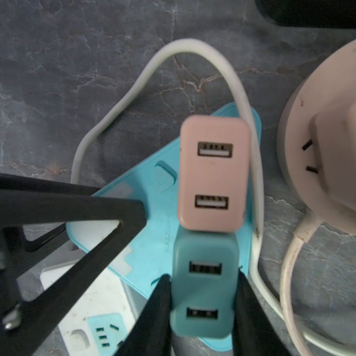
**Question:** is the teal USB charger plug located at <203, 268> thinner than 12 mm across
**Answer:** No

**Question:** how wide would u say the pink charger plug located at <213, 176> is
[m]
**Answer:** 0.027 m

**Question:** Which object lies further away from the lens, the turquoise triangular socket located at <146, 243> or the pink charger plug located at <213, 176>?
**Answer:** The turquoise triangular socket

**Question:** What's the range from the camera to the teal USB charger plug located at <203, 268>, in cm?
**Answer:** 7.9 cm

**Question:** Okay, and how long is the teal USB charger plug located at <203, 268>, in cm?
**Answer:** 4.0 cm

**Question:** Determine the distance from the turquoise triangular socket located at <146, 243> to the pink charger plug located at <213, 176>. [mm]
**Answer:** 72 mm

